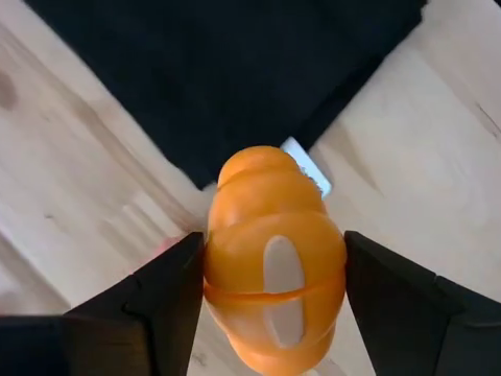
Relative to my gripper, is the black cloth at (233, 73) on the left or the right?
Left.
Measure how far the black cloth at (233, 73) sits above or below the gripper's centerline in the wrist view.
Up by 52 mm.
